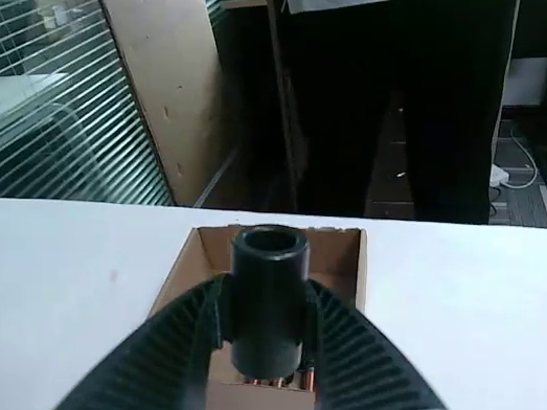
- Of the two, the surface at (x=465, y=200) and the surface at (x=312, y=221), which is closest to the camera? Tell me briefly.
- The surface at (x=312, y=221) is nearer.
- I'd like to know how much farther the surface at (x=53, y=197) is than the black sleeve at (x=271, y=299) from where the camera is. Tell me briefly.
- 878 mm.
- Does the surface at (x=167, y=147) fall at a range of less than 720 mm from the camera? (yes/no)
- no
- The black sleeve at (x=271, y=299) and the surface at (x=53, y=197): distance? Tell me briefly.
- 992 mm or so.
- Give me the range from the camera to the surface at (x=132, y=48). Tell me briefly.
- The camera is 1136 mm from the surface at (x=132, y=48).
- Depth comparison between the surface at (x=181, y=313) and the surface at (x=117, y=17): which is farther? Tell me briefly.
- The surface at (x=117, y=17) is the more distant one.
